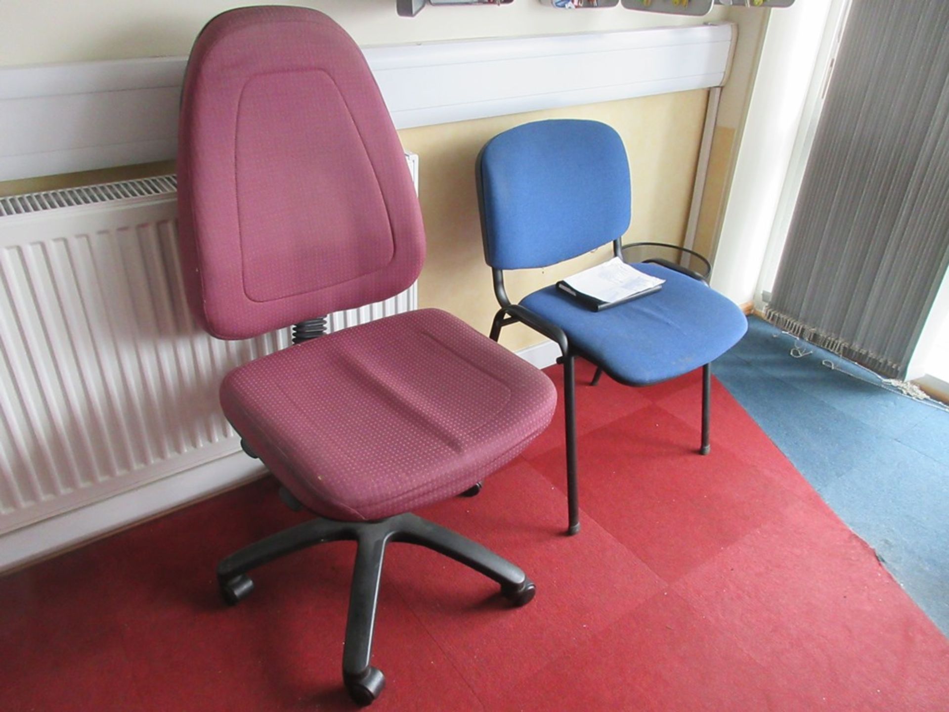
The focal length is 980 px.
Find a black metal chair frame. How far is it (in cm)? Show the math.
Position in the image: (569, 369)
Edge pixels: (478, 181), (578, 529)
Size in pixels = √((578 − 478)² + (529 − 181)²) = 362 px
Physical size ≈ 67.7 cm
Depth = focal length × physical size / size in pixels = 980 × 67.7 / 362 = 183.3 cm
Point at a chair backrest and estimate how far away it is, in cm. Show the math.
Position in the image: (288, 175)
Edge pixels: (269, 7), (303, 320)
Size in pixels = √((303 − 269)² + (320 − 7)²) = 315 px
Physical size ≈ 49.6 cm
Depth = focal length × physical size / size in pixels = 980 × 49.6 / 315 = 154.3 cm
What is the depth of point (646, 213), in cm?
240.6
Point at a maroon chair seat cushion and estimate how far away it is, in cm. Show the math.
Position in the image: (386, 412)
Edge pixels: (236, 426), (554, 398)
Size in pixels = √((554 − 236)² + (426 − 398)²) = 319 px
Physical size ≈ 49.3 cm
Depth = focal length × physical size / size in pixels = 980 × 49.3 / 319 = 151.5 cm
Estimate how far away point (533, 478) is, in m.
2.046
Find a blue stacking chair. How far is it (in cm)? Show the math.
Position in the image: (577, 219)
Edge pixels: (509, 131), (705, 453)
Size in pixels = √((705 − 509)² + (453 − 131)²) = 377 px
Physical size ≈ 72.9 cm
Depth = focal length × physical size / size in pixels = 980 × 72.9 / 377 = 189.5 cm
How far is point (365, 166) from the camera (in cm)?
160.7
